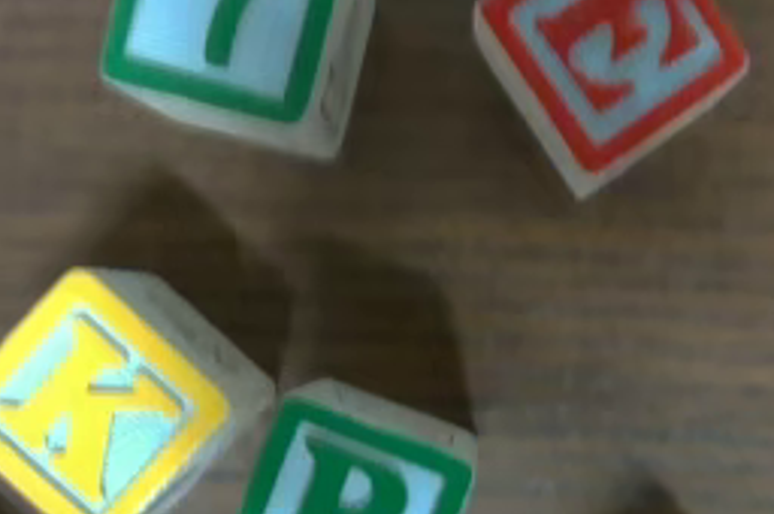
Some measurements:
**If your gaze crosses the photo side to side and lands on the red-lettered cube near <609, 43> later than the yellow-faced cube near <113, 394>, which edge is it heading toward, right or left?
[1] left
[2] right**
[2] right

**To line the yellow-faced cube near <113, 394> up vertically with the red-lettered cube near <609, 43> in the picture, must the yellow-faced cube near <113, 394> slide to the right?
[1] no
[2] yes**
[2] yes

